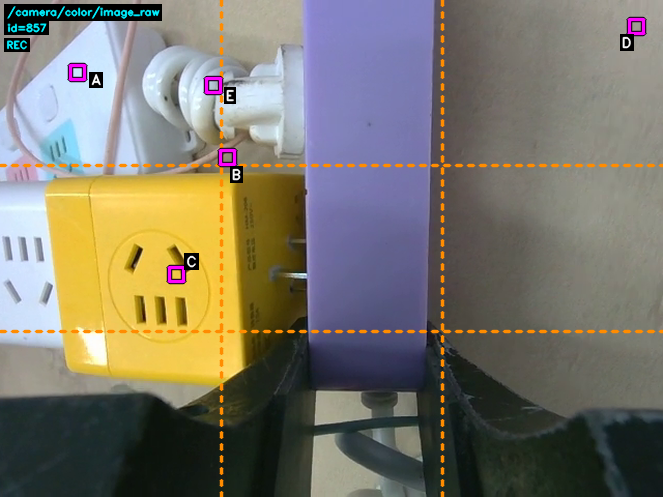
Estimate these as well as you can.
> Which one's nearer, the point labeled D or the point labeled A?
The point labeled D.
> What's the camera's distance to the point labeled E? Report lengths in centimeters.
About 15.7 cm.
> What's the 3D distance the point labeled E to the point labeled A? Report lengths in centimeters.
About 9.4 cm.
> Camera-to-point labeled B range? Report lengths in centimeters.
About 20.9 cm.
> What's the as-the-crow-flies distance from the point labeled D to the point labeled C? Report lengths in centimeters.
About 14.1 cm.
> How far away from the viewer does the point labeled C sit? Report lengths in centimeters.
About 11.8 cm.
